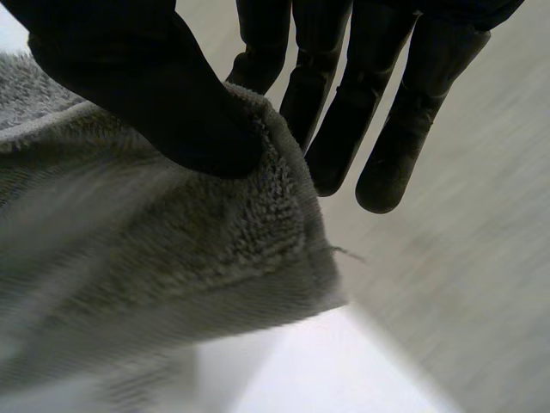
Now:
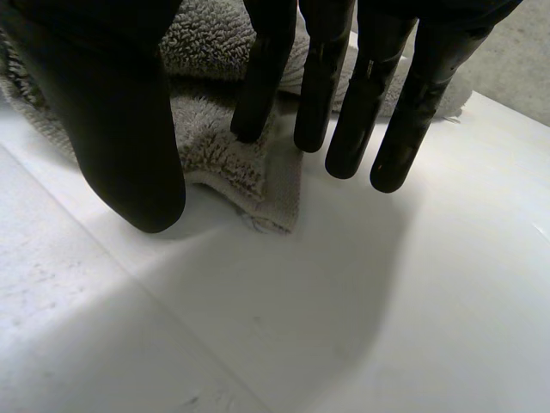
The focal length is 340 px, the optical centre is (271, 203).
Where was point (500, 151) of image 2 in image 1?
[276, 356]
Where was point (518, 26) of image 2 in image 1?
[335, 228]
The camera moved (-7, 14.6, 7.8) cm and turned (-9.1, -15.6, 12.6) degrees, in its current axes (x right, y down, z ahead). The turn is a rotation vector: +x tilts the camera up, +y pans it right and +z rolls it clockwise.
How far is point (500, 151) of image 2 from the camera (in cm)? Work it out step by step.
In image 1: (276, 356)
Lens distortion: small
Without the rotation = (276, 356) rotated by (9.1, 15.6, -12.6) degrees = (396, 286)
Shift in y = 286 − 151 = 135 px
Pixels from centre = 286 − 203 = 83 px
Depth = (focal length × move down − pixels from centre × move ahead) / shift = (340 × 14.6 − 83 × 7.8) / 135 = (4964 − 647.4) / 135 = 4316.6 / 135 = 32.0 cm
